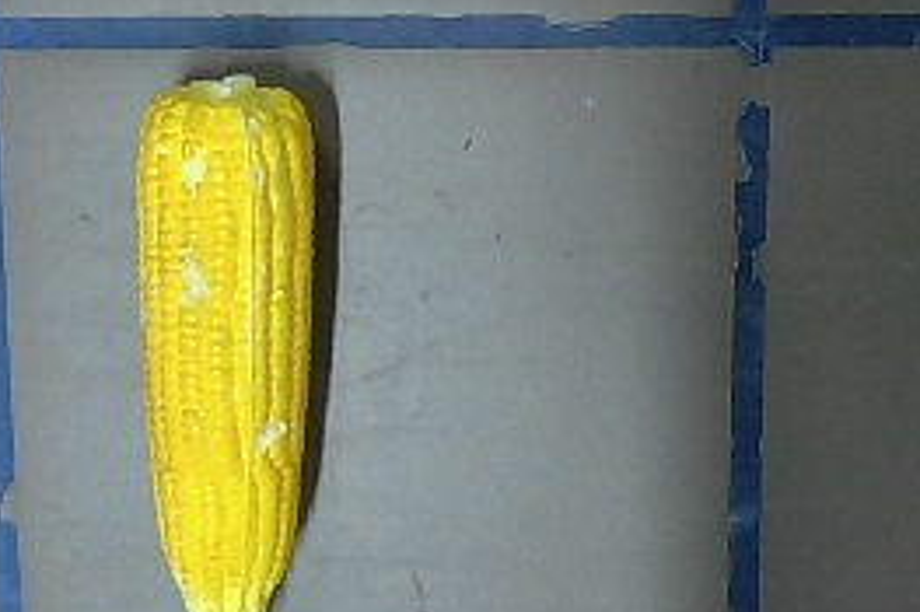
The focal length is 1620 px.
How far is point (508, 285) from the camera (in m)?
0.516
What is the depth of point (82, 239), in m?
0.519
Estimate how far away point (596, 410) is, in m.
0.522
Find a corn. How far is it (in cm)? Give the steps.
Position in the image: (232, 365)
Edge pixels: (145, 374), (313, 374)
Span in the image = 313 - 145 = 168 px
Real span ≈ 5.0 cm
Depth = focal length × real span / span in the image = 1620 × 5.0 / 168 = 48.2 cm
